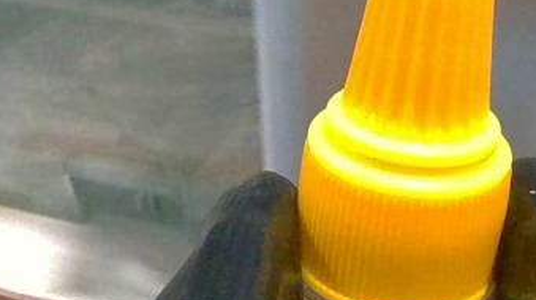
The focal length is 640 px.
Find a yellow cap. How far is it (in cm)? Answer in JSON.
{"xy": [408, 157], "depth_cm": 7.1}
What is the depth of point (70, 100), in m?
0.49
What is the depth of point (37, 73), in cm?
47.9
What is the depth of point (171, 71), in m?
0.44
